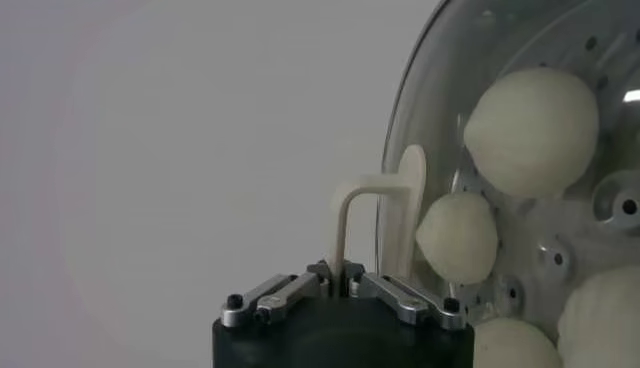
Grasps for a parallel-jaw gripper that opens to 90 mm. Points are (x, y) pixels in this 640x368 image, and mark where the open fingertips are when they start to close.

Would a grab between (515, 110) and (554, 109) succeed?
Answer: No

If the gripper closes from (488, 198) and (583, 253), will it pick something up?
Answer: No

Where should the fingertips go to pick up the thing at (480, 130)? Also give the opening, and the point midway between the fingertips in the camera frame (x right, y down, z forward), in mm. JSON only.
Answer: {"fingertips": [[516, 205], [539, 58]], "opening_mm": 89, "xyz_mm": [126, -31, 200]}

